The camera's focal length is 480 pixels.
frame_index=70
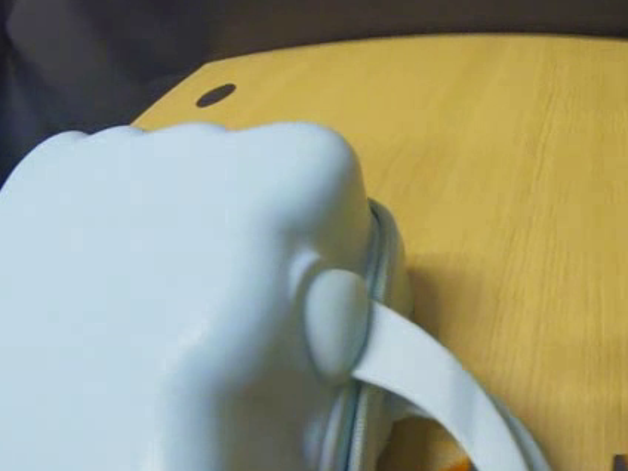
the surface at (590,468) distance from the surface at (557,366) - 2.4 inches
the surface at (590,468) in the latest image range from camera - 6.2 inches
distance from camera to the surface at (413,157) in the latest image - 14.2 inches
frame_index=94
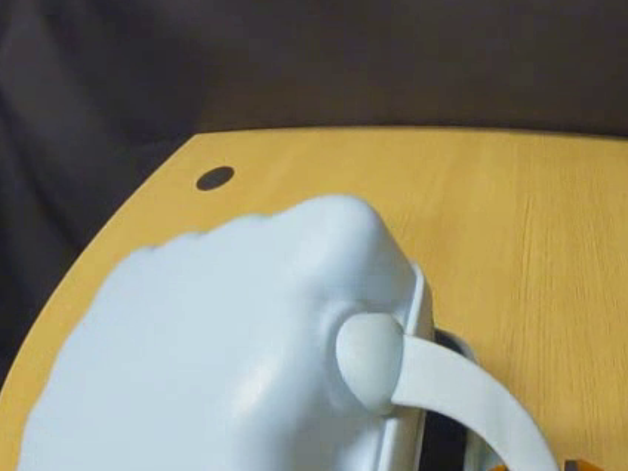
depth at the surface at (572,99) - 20.1 inches
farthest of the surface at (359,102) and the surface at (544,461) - the surface at (359,102)
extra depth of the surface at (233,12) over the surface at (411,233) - 4.4 inches
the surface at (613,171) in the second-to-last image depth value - 11.0 inches
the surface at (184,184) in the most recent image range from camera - 26.5 inches
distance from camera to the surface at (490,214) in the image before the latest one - 11.4 inches
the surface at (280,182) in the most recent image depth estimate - 23.7 inches
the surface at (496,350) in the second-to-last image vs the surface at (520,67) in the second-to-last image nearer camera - the surface at (496,350) in the second-to-last image
